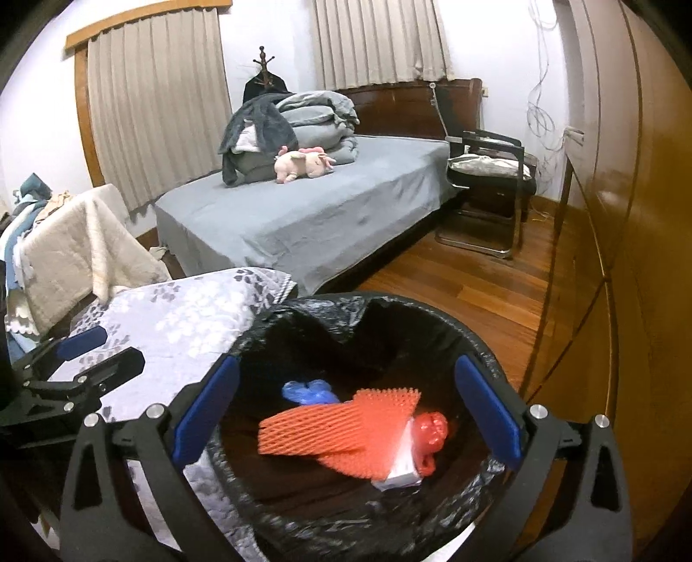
| the knotted red plastic bag at 433,432 depth estimate | 27.3cm |
| depth reading for the grey bed at 312,216 | 90.1cm |
| 3D dist the grey bed at 312,216 to the blue scrap at 309,391 | 67.9cm |
| the surface at 185,117 z distance from camera | 184.5cm |
| nearer to lens (the blue scrap at 309,391 / the floral grey cushion at 186,311) | the blue scrap |
| the black bag at 431,313 observed depth | 34.2cm |
